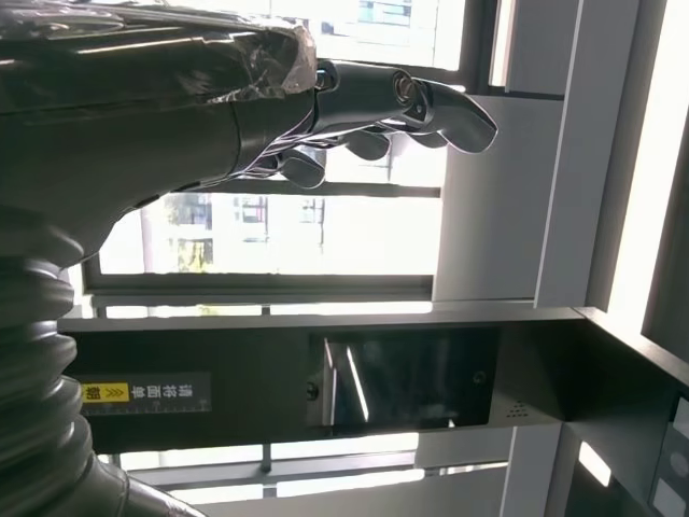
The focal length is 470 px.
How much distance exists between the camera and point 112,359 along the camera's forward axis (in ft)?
1.662

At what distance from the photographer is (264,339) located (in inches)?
20.33

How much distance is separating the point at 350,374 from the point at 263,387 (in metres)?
0.100

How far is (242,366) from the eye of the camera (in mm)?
523

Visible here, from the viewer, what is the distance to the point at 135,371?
51.3 centimetres

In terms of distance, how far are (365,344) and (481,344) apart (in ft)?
0.462

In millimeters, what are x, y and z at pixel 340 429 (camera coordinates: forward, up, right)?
(560, -206, -4)

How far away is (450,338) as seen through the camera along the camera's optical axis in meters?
0.542

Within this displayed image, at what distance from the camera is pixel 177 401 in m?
0.526

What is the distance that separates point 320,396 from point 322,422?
3.6 centimetres

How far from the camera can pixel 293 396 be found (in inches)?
21.25

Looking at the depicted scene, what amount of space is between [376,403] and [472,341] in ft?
0.445

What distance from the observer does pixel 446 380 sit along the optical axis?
0.558 metres

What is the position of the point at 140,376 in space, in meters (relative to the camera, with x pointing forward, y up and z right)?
(0.515, -0.129, -0.223)

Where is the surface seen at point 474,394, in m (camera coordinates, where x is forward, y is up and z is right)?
(0.568, -0.168, 0.161)

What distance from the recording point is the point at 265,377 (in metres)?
0.529
